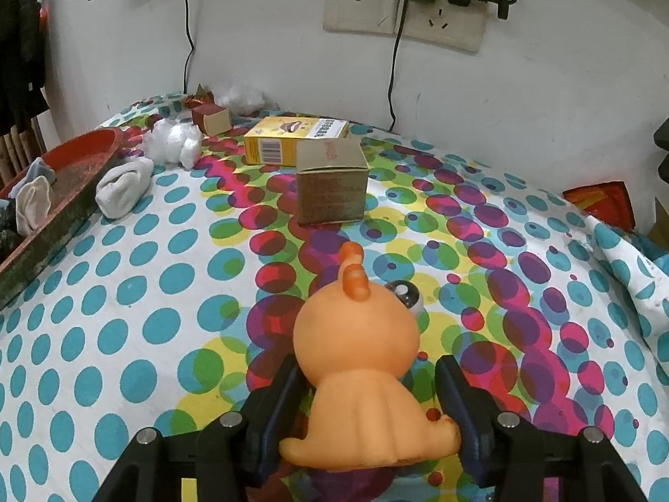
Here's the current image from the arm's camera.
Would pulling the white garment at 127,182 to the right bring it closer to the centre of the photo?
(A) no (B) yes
B
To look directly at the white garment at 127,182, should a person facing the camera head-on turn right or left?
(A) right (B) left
A
